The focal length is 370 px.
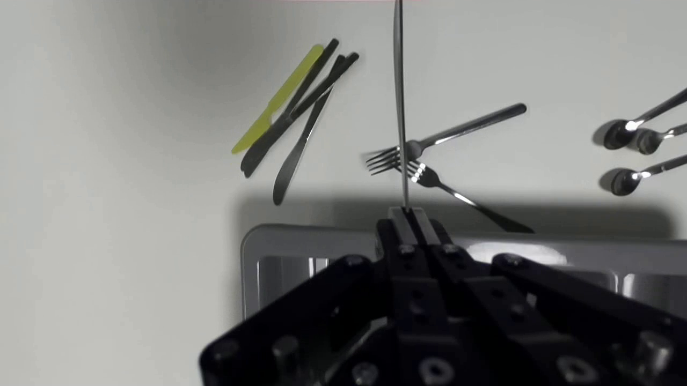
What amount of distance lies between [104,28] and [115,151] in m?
0.17

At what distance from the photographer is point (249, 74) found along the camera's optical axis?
19.05 inches

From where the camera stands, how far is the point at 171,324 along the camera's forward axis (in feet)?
1.76

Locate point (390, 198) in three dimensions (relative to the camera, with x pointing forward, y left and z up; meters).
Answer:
(0.478, -0.068, -0.008)

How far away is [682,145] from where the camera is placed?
431 millimetres

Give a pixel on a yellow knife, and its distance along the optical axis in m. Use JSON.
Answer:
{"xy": [290, 86], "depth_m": 0.477}

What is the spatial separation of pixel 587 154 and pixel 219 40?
0.48 metres

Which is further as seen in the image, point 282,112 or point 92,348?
point 92,348

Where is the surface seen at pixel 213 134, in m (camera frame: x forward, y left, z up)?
(0.498, 0.168, 0.079)

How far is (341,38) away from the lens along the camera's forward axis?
0.47 metres

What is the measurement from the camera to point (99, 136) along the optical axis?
0.52 m

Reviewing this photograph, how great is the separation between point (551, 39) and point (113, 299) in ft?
2.25

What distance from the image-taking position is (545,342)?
0.253 ft

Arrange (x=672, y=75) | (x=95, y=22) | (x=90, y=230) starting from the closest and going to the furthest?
1. (x=672, y=75)
2. (x=95, y=22)
3. (x=90, y=230)

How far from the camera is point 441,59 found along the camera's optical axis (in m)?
0.45

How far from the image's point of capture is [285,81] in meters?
0.48

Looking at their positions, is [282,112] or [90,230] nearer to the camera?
[282,112]

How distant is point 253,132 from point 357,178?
5.99 inches
